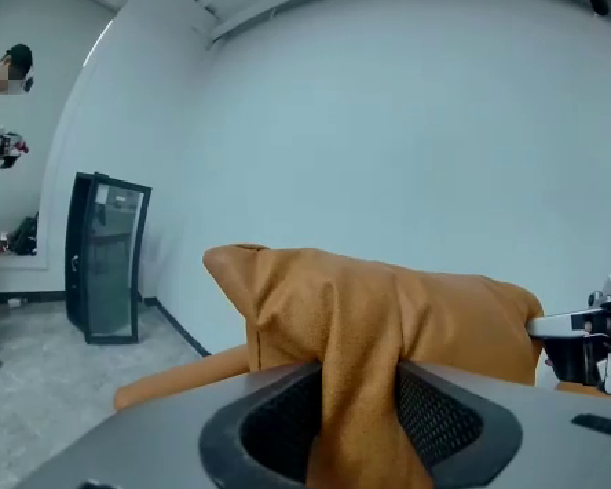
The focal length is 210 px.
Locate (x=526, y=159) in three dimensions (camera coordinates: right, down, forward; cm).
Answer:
(74.6, -32.6, 44.4)

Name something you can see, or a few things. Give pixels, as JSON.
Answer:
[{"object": "orange fabric", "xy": [359, 398]}]

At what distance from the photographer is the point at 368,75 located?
2.669 ft

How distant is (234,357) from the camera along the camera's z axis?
69.1 centimetres

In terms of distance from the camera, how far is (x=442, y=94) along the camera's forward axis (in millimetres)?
623

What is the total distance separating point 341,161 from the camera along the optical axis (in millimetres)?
852

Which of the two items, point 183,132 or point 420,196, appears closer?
point 420,196

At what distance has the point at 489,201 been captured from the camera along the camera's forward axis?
1.718ft

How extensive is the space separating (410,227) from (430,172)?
22.1cm

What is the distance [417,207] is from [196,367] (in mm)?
923

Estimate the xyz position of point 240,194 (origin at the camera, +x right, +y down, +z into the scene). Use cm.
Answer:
(-37.6, -28.0, 119.7)

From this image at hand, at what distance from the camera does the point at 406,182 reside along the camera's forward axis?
0.694 m

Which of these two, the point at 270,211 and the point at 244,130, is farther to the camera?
the point at 244,130

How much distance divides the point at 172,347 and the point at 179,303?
1.109 ft

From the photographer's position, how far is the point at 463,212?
574 mm

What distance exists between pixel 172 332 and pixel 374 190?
1848 millimetres

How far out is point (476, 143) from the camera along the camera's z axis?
21.69 inches

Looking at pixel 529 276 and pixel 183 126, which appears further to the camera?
pixel 183 126
